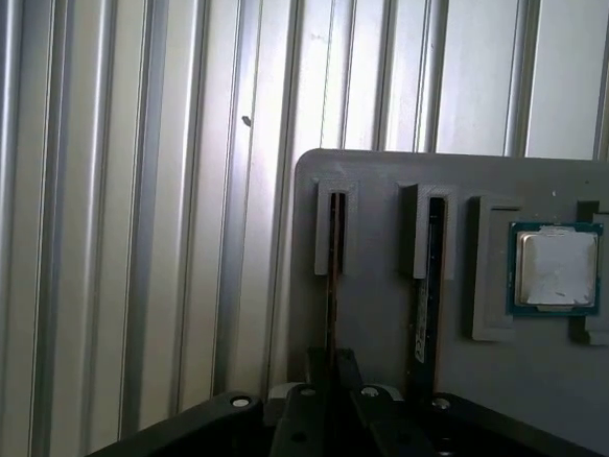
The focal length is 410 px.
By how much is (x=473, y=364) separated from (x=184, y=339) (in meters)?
0.124

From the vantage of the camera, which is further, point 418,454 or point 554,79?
point 554,79

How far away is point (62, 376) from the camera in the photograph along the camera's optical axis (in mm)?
178

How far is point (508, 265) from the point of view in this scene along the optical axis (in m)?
0.163

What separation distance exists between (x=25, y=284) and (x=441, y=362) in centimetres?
18.2

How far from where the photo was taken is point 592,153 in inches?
6.95

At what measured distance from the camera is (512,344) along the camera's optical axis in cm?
17.4

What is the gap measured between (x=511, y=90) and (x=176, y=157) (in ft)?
0.478

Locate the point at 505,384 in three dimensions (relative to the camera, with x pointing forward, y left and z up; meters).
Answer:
(0.175, -0.085, -0.067)

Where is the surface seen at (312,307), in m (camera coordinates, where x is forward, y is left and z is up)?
(0.174, -0.003, -0.033)

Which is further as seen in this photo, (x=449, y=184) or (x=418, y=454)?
(x=449, y=184)

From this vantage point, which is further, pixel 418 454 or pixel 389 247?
pixel 389 247

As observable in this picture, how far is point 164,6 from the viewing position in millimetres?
174

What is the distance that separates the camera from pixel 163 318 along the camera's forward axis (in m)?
0.178

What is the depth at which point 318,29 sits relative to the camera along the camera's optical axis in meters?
0.175

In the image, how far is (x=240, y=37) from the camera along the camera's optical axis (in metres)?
0.175

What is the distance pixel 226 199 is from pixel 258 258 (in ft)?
0.094

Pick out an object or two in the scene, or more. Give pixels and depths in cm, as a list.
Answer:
- ram (333, 271): 17.0 cm
- processor chip (556, 267): 16.1 cm
- grey holder (382, 178): 17.1 cm
